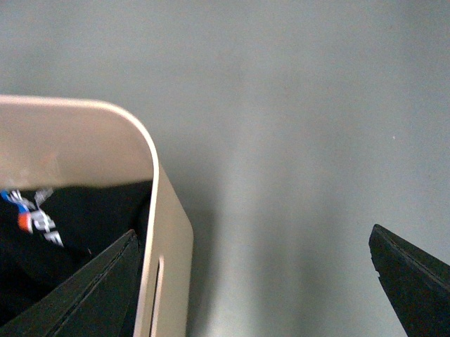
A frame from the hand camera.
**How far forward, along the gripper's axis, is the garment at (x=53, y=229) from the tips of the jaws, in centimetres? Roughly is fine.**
Something like 17 cm.

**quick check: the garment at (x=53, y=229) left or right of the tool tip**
The garment at (x=53, y=229)? left.

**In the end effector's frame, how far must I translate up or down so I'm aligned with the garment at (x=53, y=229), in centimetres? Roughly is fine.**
Go 15 cm down.

